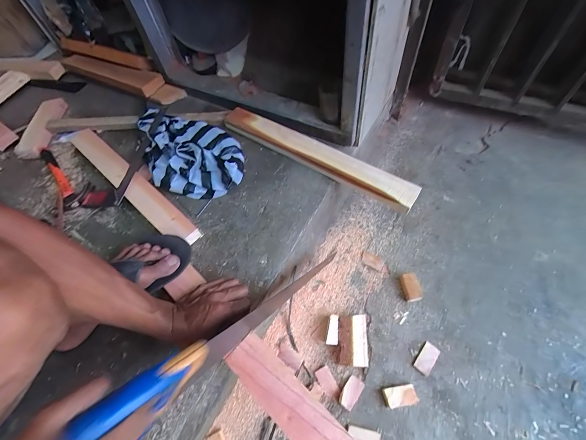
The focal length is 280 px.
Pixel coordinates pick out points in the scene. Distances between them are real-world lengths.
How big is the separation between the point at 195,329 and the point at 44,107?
2.755ft

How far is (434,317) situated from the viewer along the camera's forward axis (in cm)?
58.1

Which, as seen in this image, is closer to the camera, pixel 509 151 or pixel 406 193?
pixel 406 193

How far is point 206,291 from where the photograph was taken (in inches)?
17.46

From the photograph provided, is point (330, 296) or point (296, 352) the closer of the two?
point (296, 352)

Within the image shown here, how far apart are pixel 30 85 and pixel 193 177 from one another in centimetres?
78.9

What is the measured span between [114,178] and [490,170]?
3.141 feet

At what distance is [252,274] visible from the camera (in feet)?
1.692

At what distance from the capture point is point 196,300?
1.408ft

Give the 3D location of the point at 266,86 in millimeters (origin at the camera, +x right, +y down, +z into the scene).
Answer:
(-72, -366, 756)

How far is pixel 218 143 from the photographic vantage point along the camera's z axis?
61.7cm

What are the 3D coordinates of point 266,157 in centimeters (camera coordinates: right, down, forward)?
(-6.4, -15.1, 66.9)

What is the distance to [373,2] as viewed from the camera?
410 mm

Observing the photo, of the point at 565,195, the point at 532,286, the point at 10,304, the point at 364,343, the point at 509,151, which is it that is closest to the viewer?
the point at 10,304

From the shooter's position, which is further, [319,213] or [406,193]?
[319,213]

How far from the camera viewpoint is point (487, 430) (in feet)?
1.575

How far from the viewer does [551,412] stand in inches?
19.14

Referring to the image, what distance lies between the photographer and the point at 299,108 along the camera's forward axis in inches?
27.29

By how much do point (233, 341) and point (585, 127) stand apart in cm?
104.7

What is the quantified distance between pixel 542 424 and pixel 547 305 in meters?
0.221

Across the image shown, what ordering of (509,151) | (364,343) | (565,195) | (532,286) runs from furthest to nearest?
(509,151) → (565,195) → (532,286) → (364,343)

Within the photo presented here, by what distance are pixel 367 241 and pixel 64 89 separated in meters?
1.067

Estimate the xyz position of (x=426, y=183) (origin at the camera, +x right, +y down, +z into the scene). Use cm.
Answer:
(36.1, -9.9, 74.7)
